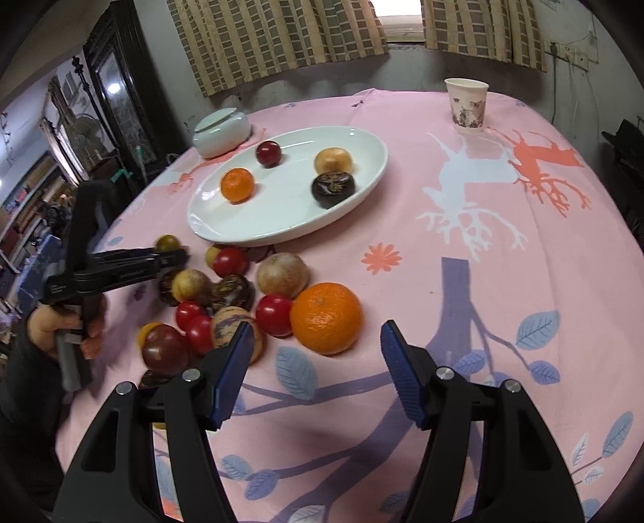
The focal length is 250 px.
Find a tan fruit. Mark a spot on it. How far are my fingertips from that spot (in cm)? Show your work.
Where the fingertips would meet: at (321, 331), depth ≈ 12.9 cm
Tan fruit: at (282, 273), depth ≈ 18.4 cm
Ahead = object depth - fingertip depth = 18.4 - 12.9 = 5.5 cm
Right of the fingertips ≈ -2.8 cm
Down from the fingertips ≈ -2.9 cm
Straight-line distance = √(ahead² + right² + down²) = √(5.5² + (-2.8)² + (-2.9)²) = 6.8 cm
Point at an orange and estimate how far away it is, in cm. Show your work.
Position in the image: (325, 313)
Edges: (293, 303), (359, 331)
Size in the image = √((359 - 293)² + (331 - 303)²) = 72 px
Real size ≈ 4.5 cm
Distance from the camera = focal length × real size / size in the image = 250 × 4.5 / 72 = 15.6 cm
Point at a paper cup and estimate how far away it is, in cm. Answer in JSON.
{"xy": [468, 95], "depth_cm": 25.0}
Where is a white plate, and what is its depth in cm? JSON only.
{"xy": [282, 209], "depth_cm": 26.9}
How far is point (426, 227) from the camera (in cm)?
20.7
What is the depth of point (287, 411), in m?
0.140
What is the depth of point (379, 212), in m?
0.236
